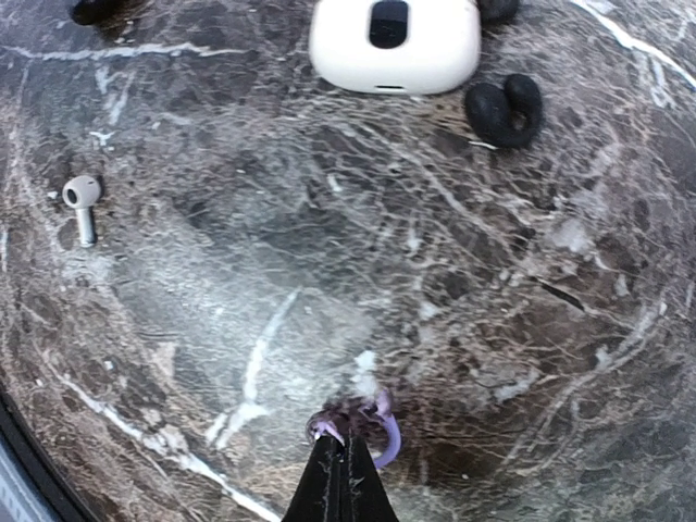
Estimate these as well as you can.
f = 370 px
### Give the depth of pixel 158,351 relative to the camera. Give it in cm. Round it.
13 centimeters.

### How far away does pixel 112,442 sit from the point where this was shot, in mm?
140 millimeters.

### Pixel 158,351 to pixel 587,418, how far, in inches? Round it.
6 inches.

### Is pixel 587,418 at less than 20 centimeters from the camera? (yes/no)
Yes.

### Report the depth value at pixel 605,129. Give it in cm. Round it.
10 centimeters.

